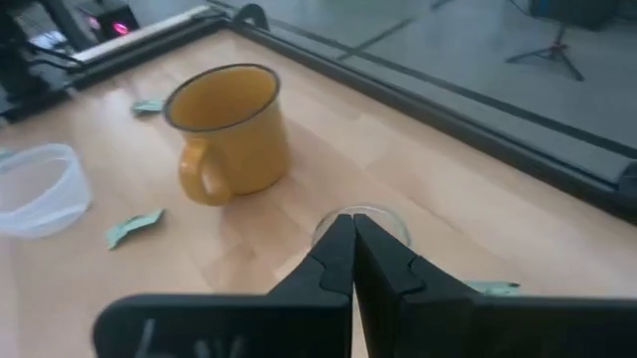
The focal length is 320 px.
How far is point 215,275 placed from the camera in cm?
28.1

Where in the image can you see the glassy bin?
(393, 229)

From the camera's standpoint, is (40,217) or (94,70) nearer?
(40,217)

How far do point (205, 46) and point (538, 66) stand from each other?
6.727 ft

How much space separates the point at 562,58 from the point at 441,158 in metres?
2.207

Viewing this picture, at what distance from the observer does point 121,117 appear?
1.592ft

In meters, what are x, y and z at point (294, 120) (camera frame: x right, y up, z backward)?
(-0.030, 0.076, -0.420)

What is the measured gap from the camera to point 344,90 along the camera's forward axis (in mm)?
450

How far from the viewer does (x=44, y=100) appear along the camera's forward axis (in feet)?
1.742

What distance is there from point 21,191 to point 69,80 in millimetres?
286

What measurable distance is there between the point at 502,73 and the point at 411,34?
787 millimetres

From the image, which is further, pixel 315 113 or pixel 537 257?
pixel 315 113

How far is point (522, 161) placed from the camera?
31.1 centimetres

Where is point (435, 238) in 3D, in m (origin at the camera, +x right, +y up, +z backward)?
(0.101, -0.050, -0.277)

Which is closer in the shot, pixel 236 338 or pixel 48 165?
pixel 236 338

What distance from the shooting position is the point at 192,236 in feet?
1.032

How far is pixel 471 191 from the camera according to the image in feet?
1.002

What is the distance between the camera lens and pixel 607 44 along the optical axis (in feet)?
6.375
